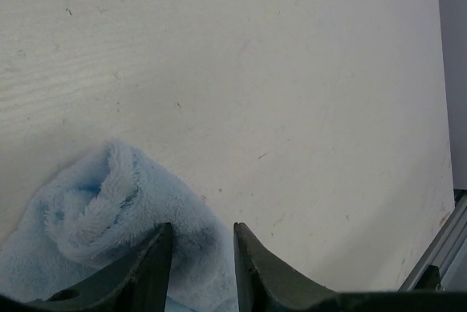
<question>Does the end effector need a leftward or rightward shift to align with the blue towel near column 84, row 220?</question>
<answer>left</answer>
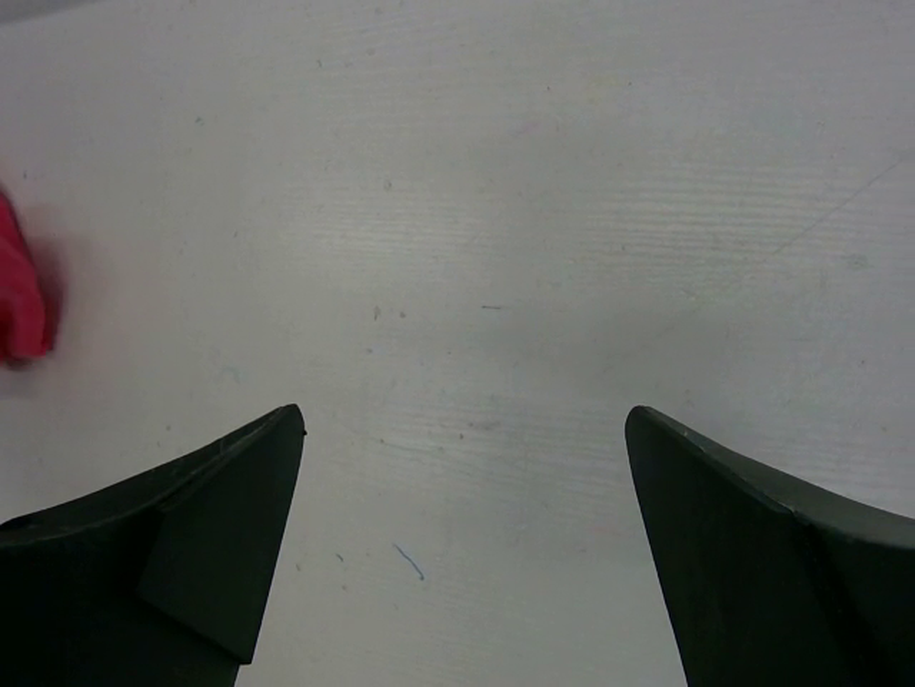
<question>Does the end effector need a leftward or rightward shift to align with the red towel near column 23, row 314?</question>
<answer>left</answer>
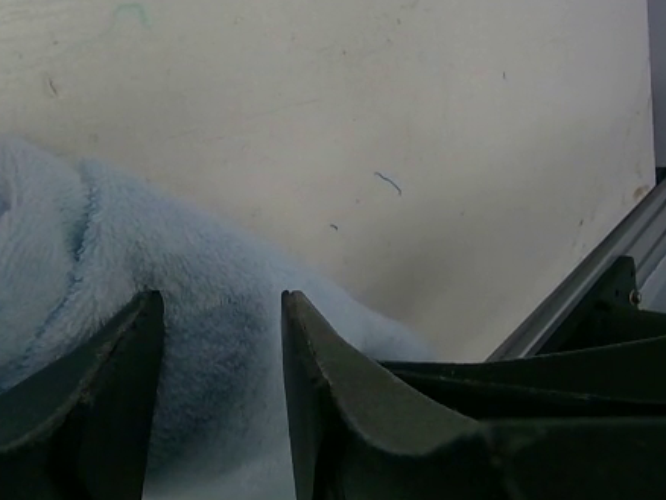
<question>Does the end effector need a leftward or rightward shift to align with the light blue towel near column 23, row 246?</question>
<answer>left</answer>
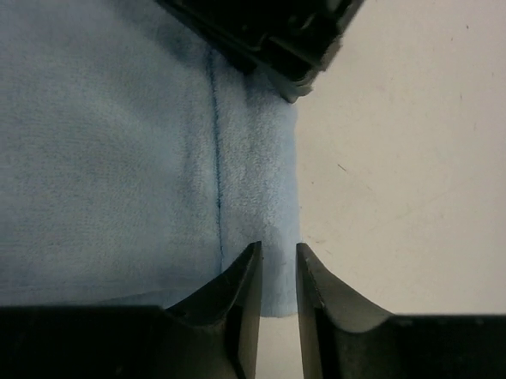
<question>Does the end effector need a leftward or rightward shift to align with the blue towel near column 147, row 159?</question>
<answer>left</answer>
